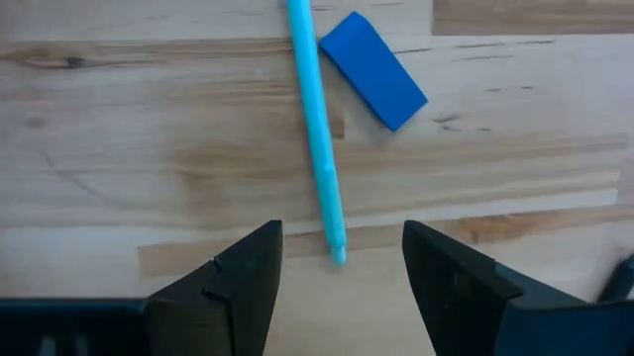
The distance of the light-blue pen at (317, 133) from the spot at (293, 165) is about 0.019 meters.
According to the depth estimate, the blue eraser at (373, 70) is 0.138 meters from the camera.
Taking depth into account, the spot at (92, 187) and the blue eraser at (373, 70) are 0.132 meters apart.
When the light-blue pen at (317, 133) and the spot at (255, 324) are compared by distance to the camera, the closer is the spot at (255, 324).
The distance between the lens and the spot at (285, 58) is 0.136 meters.
